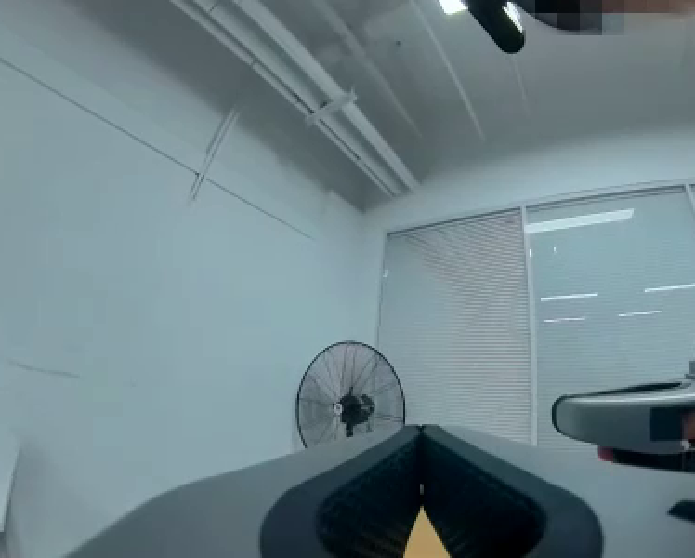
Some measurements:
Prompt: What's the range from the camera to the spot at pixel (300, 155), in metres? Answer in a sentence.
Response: From the viewpoint of this photo, the spot at pixel (300, 155) is 2.205 metres away.

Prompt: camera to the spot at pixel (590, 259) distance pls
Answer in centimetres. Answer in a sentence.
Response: The spot at pixel (590, 259) has a depth from the camera of 130.0 centimetres.

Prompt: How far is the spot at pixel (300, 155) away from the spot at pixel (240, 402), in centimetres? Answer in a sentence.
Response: From the spot at pixel (300, 155) to the spot at pixel (240, 402) it is 180.7 centimetres.

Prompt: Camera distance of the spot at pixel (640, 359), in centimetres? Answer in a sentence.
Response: Relative to the camera, the spot at pixel (640, 359) sits at a depth of 95.9 centimetres.

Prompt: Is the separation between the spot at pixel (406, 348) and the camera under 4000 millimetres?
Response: yes

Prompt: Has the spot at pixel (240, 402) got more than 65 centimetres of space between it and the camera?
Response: yes

